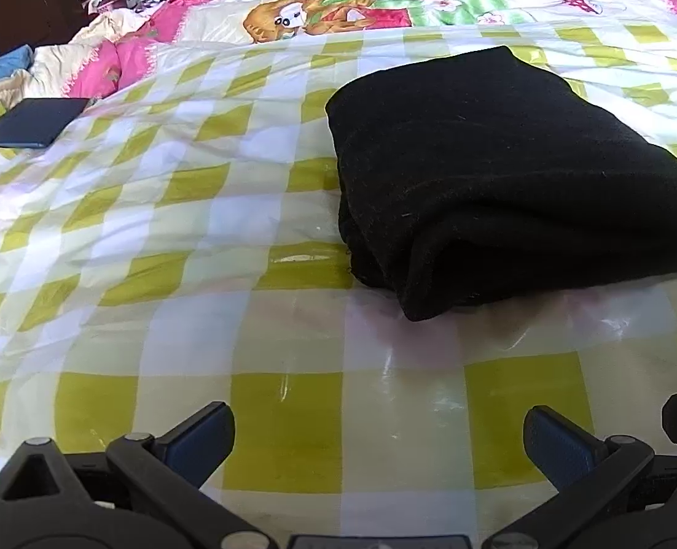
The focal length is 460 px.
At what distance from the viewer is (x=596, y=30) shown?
0.507 meters

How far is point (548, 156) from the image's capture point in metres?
0.215

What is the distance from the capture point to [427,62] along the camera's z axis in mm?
312

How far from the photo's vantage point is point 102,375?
22.6 centimetres

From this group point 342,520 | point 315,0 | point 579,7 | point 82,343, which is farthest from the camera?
point 315,0

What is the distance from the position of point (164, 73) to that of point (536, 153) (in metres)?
0.640

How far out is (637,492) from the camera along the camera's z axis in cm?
7.0

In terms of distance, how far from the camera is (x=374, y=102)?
0.941 ft

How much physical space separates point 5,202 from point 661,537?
60.9cm

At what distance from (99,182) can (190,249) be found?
198 mm

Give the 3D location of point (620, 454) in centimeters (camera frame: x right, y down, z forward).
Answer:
(5.7, 3.7, 7.6)

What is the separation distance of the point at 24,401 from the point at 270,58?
0.484m

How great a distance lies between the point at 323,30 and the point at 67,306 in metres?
0.588

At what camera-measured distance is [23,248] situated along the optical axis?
0.382m

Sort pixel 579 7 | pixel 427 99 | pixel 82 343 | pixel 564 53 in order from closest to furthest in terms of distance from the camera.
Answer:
1. pixel 82 343
2. pixel 427 99
3. pixel 564 53
4. pixel 579 7

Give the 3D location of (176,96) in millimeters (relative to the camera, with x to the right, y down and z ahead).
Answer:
(-220, -240, 560)

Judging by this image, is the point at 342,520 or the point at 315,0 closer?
the point at 342,520

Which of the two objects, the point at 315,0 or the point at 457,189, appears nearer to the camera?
the point at 457,189

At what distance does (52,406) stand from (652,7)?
3.285 ft

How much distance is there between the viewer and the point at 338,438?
185mm

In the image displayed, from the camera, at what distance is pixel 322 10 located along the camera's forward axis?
738mm

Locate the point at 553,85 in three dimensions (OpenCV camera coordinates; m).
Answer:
(0.167, -0.154, 0.315)

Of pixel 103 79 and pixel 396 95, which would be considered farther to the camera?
pixel 103 79
